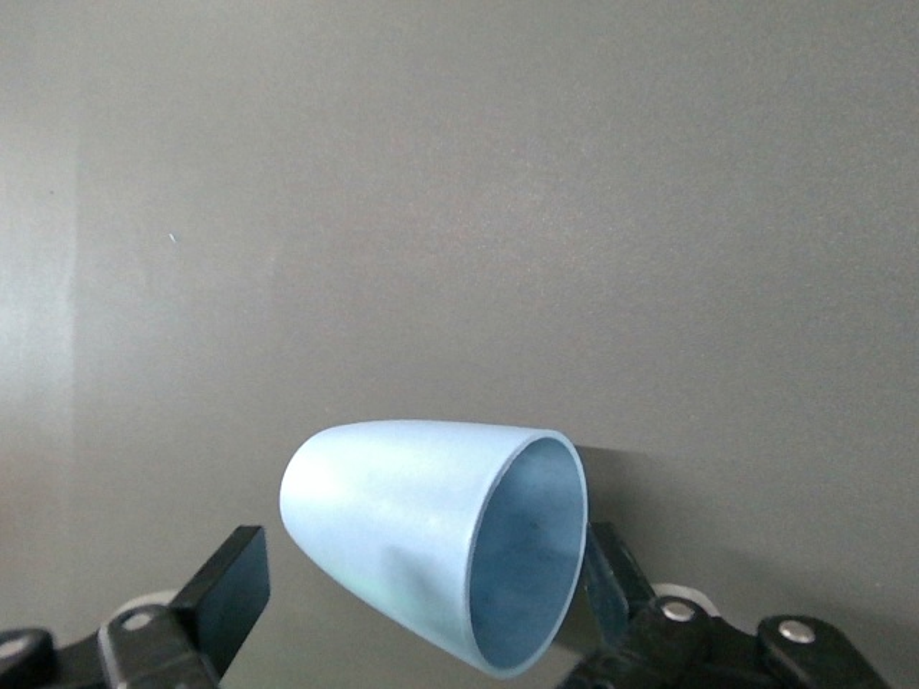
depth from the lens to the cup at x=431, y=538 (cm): 16.3
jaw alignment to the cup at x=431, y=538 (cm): 0.1 to the right, 0.7 up
